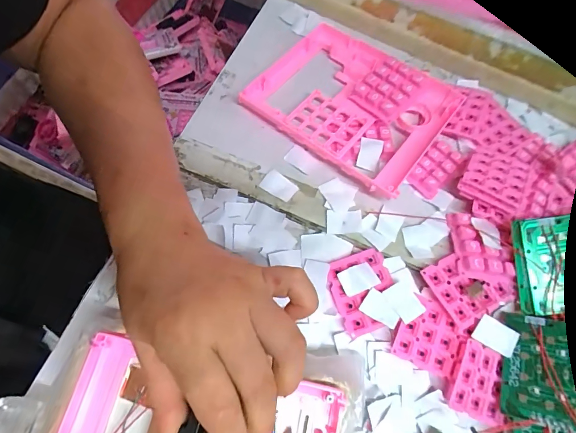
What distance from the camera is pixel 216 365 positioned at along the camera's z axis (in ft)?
0.564

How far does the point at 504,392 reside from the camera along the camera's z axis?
0.846ft

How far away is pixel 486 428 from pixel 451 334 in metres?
0.067

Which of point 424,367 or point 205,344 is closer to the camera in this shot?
point 205,344

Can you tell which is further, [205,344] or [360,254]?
[360,254]

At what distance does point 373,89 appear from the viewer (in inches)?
12.99

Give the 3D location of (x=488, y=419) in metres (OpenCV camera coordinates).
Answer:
(0.143, 0.145, 0.259)

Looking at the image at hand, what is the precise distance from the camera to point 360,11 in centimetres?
37.5

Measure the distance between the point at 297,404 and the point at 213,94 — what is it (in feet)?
0.902

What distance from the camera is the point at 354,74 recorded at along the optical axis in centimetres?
35.0

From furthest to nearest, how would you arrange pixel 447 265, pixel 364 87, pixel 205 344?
pixel 364 87, pixel 447 265, pixel 205 344

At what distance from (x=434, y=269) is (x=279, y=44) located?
28.4 centimetres

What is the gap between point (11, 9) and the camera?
0.243 meters

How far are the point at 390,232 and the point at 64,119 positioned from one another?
0.883 feet

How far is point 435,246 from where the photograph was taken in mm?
300

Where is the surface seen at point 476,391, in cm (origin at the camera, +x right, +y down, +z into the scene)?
(13.5, 12.6, 25.9)

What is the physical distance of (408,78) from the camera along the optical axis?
1.072ft

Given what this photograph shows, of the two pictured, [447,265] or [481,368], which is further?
[447,265]

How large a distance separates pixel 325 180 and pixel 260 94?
4.27 inches

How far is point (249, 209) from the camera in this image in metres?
0.307

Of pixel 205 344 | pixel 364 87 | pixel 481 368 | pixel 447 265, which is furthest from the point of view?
pixel 364 87

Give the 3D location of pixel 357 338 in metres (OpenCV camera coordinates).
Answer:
(0.053, 0.093, 0.277)

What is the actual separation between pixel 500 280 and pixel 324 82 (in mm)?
241
